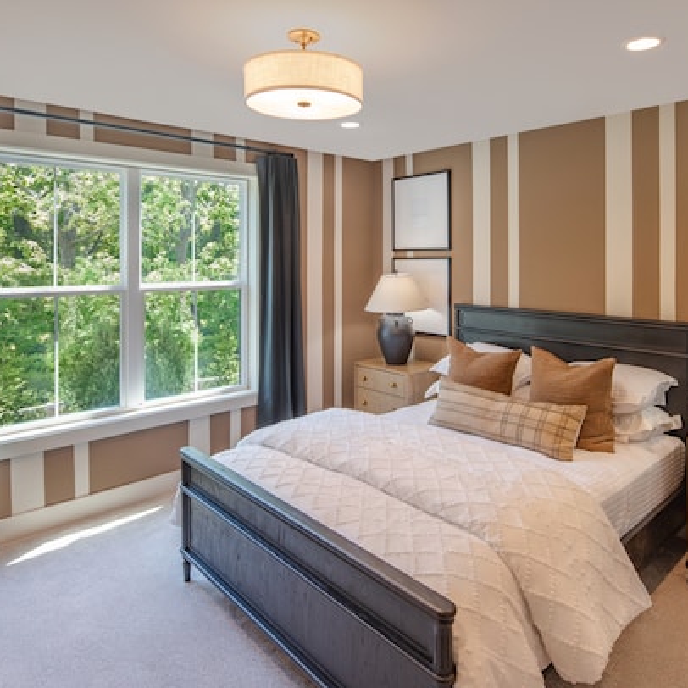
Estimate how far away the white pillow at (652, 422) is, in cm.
308.0
